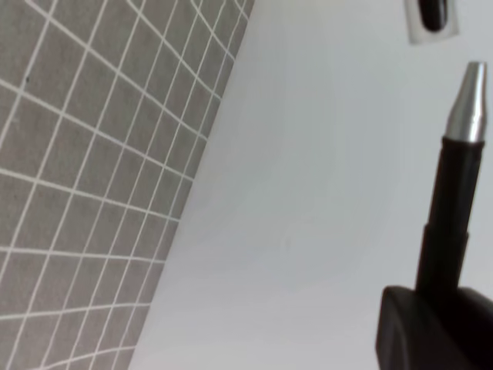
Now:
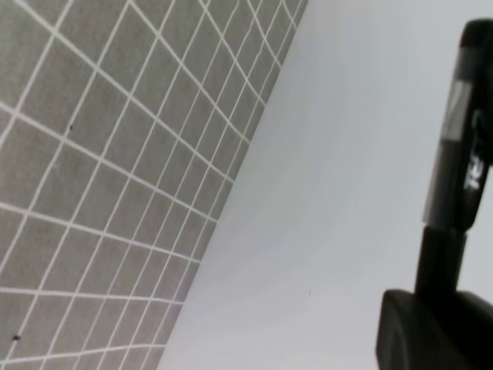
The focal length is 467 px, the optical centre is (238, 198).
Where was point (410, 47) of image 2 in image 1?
out of view
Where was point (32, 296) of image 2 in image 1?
[5, 254]
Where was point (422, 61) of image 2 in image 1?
out of view
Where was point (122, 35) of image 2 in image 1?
out of view
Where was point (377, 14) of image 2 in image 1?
out of view
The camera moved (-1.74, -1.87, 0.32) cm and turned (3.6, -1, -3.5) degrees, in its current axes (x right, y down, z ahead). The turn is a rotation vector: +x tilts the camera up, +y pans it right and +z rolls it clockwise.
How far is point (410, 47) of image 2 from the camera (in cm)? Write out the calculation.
In image 1: out of view, so can't triangulate
Estimated depth ≈ 50.2 cm
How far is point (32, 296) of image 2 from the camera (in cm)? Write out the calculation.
In image 1: (5, 254)
Lens distortion: small
Without the rotation = (5, 254) rotated by (-3.6, 1, 3.5) degrees = (9, 269)
Disparity in y = 269 − 296 = -27 px
Pixels from centre = 269 − 198 = 71 px
Depth = (focal length × move down − pixels from centre × move ahead) ÷ disparity = (467 × (-1.87) − 71 × 0.32) ÷ (-27) = (-873.29 − 22.72) ÷ (-27) = -896.01 ÷ (-27) = 33.2 cm
